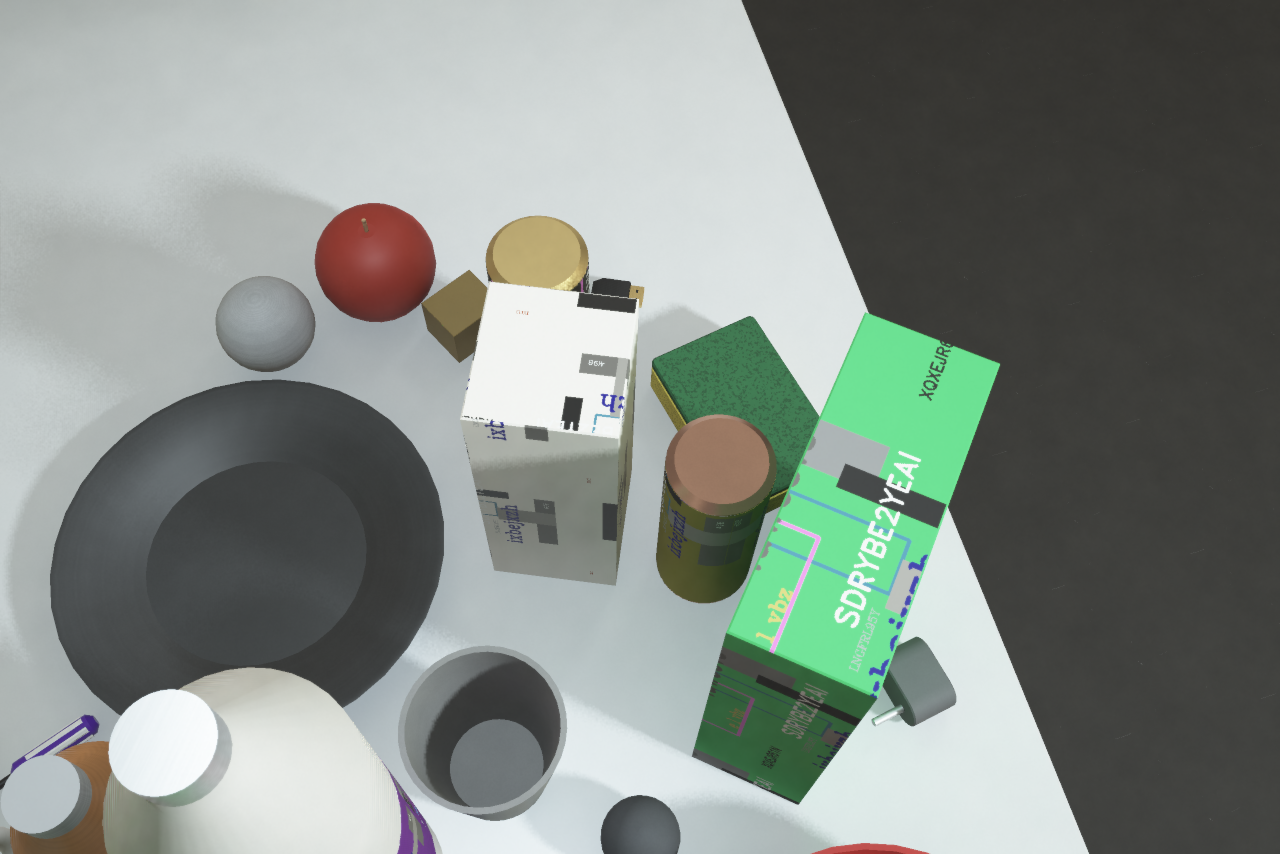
Find the distance between the ball located at (640, 827) and the camera. Give it in centimetres. Roughly is fine.
about 61 centimetres

Now find how far the screwdriver located at (60, 741) is from the cup located at (483, 732). Give it in centimetres. Roughly is fine.
about 22 centimetres

At what distance from the camera does the bottle located at (252, 775) appear? Give it in centimetres. Roughly is fine.
about 38 centimetres

What distance separates the bottle located at (252, 775) from the ball located at (640, 827)? Give it in centimetres. Roughly is fine.
about 27 centimetres

From this vantage point, how far off is the cup located at (483, 732)? Give it in centimetres. Roughly is fine.
about 66 centimetres

How far from the camera would you say the surface at (511, 773) is? Give it in centimetres. Roughly is fine.
about 65 centimetres

For my depth test, please say which of the screwdriver located at (60, 741) and the surface at (22, 784) is the farther object.
the screwdriver located at (60, 741)

